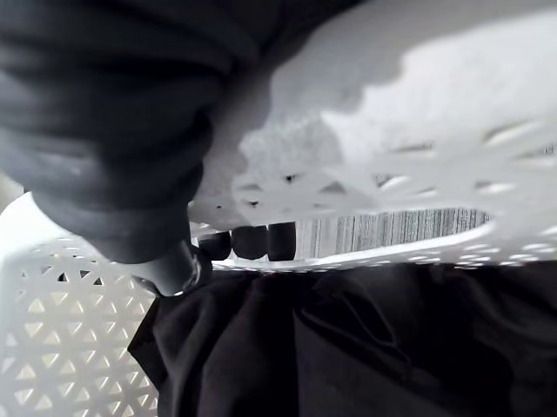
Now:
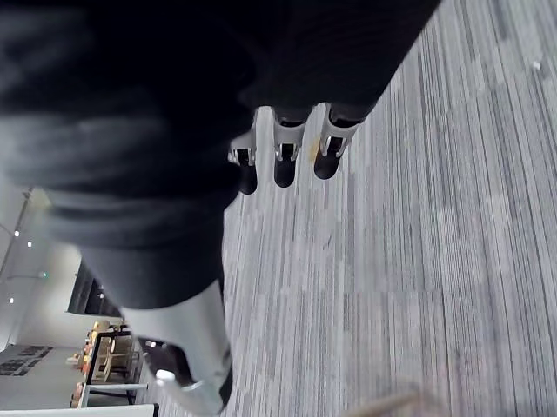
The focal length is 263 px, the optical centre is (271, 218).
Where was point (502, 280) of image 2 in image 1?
hidden
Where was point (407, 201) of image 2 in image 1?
hidden
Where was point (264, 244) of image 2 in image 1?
hidden
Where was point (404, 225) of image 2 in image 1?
hidden
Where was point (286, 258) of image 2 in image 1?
hidden
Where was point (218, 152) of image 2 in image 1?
on the gripper
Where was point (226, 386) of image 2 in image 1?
on the gripper
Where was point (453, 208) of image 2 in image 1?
hidden
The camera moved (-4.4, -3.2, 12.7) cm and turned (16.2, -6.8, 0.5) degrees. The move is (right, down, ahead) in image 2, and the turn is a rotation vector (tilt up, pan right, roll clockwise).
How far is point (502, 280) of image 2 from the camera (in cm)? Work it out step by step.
Same point in image 1: hidden, so can't triangulate
Estimated depth ≈ 51.4 cm
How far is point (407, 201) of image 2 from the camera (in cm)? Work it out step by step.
Same point in image 1: hidden, so can't triangulate
Estimated depth ≈ 73.4 cm
